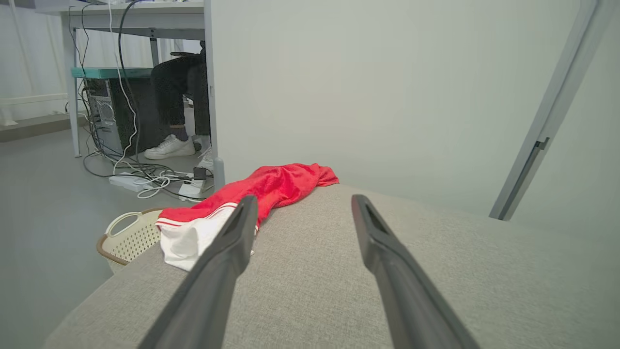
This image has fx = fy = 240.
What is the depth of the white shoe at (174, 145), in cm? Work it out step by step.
Real size ≈ 28.0 cm
Edges: (147, 149), (193, 143)
Apparent size = sqrt((193 - 147)^2 + (149 - 143)^2) = 46 px
Depth = focal length * real size / apparent size = 240 * 28.0 / 46 = 146.1 cm
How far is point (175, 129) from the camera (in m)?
1.446
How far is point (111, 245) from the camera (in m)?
0.640
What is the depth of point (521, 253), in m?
0.336
